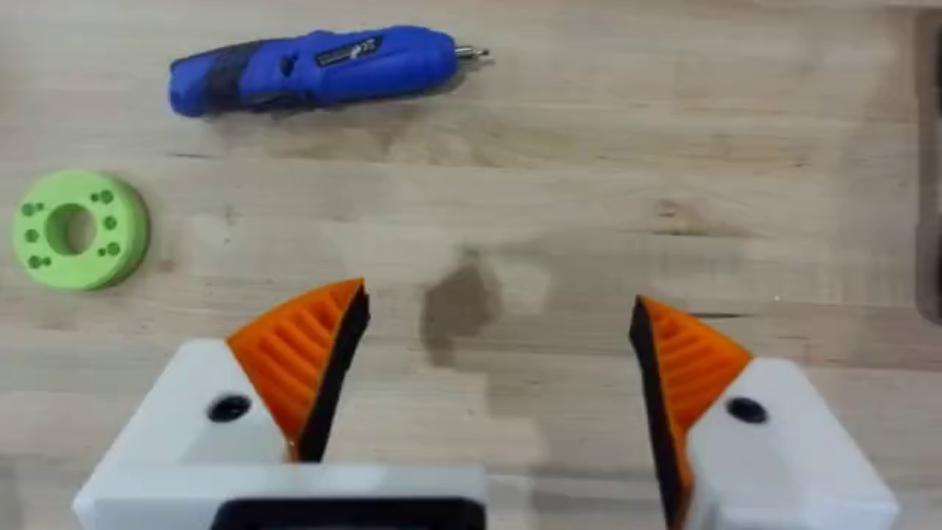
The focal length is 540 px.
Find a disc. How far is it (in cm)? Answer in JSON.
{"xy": [81, 227], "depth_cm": 40.4}
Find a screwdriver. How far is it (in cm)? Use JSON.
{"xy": [317, 68], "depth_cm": 36.9}
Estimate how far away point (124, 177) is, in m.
0.411
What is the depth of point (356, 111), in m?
0.411
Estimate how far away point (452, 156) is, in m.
0.408
